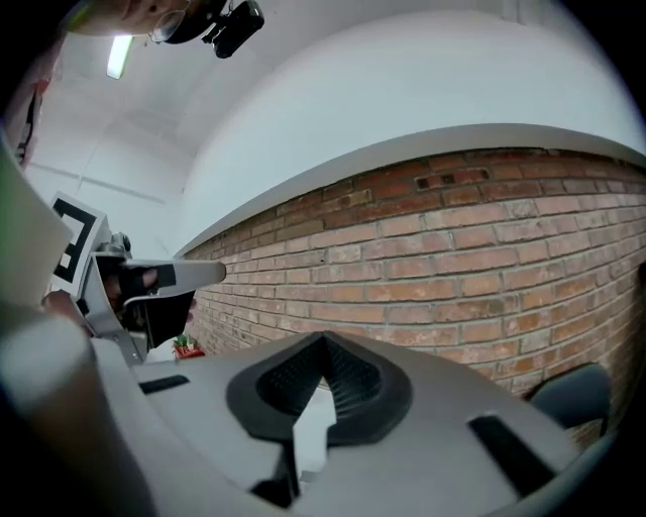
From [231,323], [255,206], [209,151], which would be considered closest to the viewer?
[255,206]

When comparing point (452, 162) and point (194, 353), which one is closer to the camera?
point (452, 162)

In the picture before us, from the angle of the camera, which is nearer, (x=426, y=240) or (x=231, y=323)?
(x=426, y=240)

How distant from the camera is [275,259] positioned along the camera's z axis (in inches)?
23.79

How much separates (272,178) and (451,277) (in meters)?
0.595

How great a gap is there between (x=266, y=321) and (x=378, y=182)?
65.8 cm

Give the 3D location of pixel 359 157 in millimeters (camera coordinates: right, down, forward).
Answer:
(93, -254, 342)

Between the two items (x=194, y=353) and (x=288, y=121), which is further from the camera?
(x=194, y=353)

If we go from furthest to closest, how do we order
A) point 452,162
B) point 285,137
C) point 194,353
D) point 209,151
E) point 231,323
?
point 209,151, point 194,353, point 231,323, point 285,137, point 452,162

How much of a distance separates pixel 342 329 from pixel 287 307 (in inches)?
8.84

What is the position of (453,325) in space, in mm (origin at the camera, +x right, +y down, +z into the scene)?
(311, 164, 279)

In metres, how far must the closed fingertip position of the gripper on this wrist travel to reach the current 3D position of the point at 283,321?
0.494

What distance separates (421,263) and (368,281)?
146mm

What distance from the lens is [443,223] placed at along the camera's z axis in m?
0.322

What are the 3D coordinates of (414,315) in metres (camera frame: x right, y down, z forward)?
(0.226, 0.146, 0.332)

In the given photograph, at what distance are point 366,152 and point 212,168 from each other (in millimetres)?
1194

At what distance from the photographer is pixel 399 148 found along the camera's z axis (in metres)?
0.303

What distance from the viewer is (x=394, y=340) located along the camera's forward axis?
13.59 inches

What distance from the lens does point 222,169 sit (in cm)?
76.3

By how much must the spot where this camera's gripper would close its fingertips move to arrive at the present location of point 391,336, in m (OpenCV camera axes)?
(0.184, 0.155, 0.245)

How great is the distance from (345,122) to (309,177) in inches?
7.54

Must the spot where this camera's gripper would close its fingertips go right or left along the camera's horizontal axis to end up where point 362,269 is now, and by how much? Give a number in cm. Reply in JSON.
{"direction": "right", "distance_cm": 11.8}

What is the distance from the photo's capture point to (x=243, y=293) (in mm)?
693

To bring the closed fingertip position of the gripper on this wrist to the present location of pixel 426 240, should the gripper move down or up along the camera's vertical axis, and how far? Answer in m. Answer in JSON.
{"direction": "up", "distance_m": 0.094}

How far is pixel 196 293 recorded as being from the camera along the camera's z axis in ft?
3.599

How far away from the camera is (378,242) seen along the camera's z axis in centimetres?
40.6

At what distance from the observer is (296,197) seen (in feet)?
1.927
